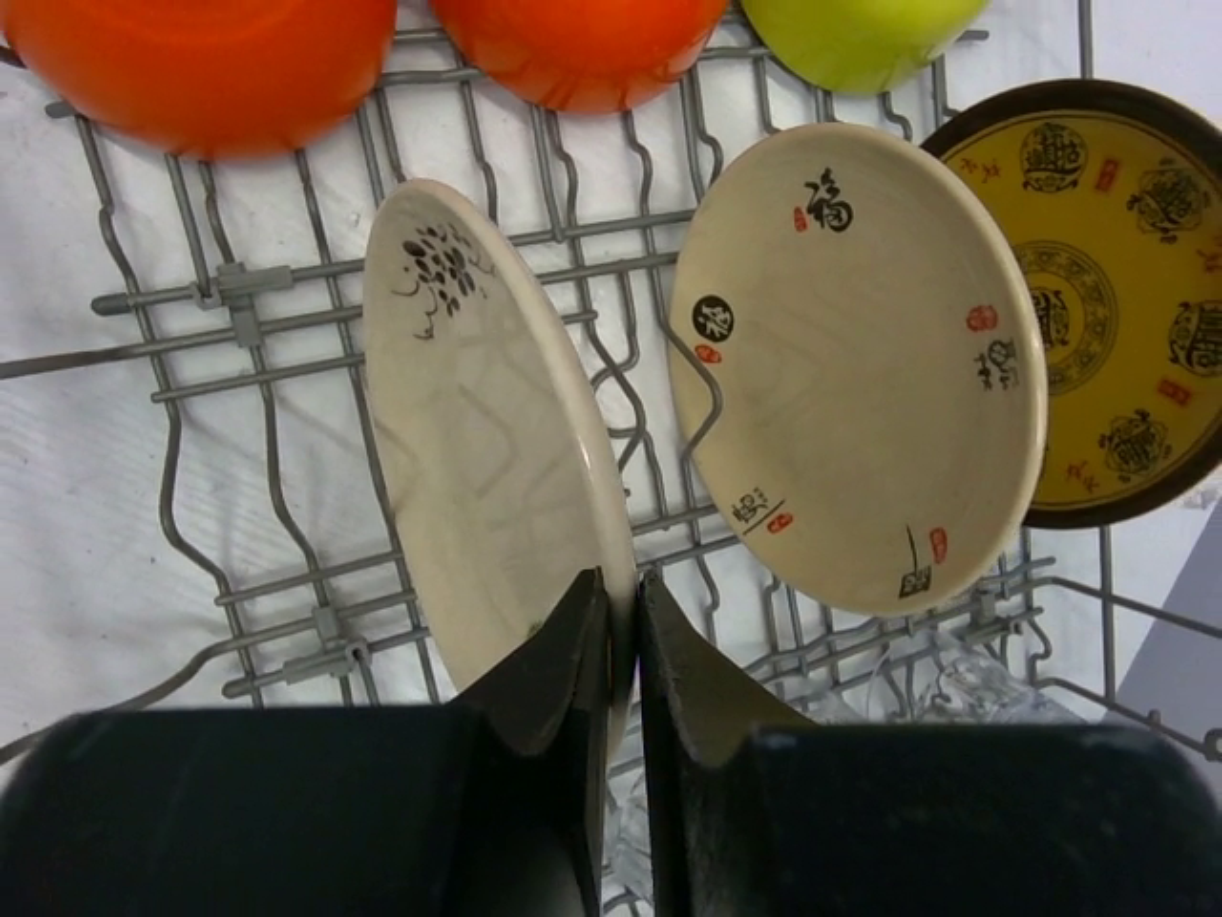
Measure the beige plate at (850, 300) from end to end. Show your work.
Actual span ≈ 14.4 cm
Edges: (817, 127), (897, 611)
Apparent span = √((897 - 817)² + (611 - 127)²) = 491 px
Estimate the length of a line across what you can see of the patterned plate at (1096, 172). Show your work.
Actual span ≈ 13.4 cm
Edges: (1057, 82), (1171, 498)
Apparent span = √((1171 - 1057)² + (498 - 82)²) = 431 px
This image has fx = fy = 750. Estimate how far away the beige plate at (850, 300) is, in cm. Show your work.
Depth = focal length · actual span / apparent span = 750 · 14.4 / 491 = 22.0 cm
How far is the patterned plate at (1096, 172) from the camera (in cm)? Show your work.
Depth = focal length · actual span / apparent span = 750 · 13.4 / 431 = 23.3 cm
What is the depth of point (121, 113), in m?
0.201
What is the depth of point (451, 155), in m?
0.257
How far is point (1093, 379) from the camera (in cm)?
25.2
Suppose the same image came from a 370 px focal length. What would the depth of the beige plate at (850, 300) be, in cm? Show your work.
Depth = focal length · actual span / apparent span = 370 · 14.4 / 491 = 10.9 cm
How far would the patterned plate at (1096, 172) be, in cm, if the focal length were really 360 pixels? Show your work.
Depth = focal length · actual span / apparent span = 360 · 13.4 / 431 = 11.2 cm
